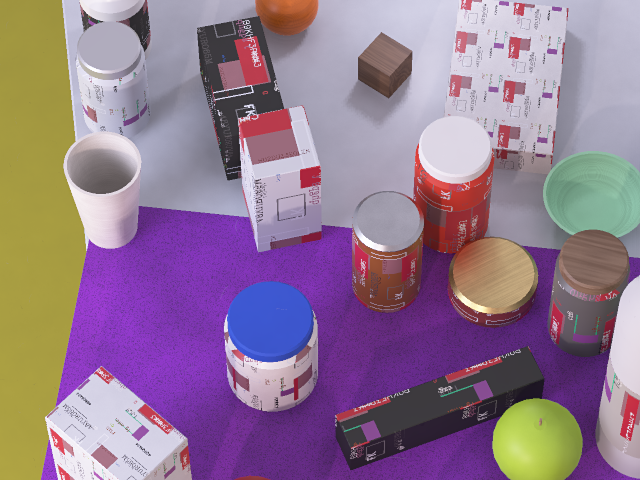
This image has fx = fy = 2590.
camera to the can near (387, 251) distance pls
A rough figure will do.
Approximately 2.4 meters.
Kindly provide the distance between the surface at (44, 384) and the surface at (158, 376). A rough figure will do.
Approximately 0.8 meters.
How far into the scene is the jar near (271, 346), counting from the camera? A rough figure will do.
Approximately 2.3 meters.
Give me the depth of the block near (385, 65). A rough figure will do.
Approximately 2.6 meters.
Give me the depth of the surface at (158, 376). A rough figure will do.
Approximately 2.4 meters.
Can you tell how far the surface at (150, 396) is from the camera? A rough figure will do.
Approximately 2.4 meters.
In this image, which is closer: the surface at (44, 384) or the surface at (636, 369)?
The surface at (636, 369).
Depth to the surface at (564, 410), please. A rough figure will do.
Approximately 2.3 meters.
